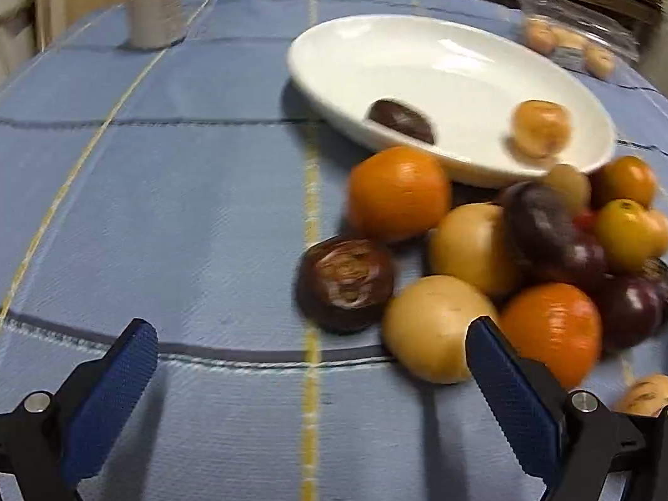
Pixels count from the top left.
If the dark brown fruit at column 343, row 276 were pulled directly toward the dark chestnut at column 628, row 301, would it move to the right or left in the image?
right

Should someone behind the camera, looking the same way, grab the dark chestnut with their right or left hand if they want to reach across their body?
left

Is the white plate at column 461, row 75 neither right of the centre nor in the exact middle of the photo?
no

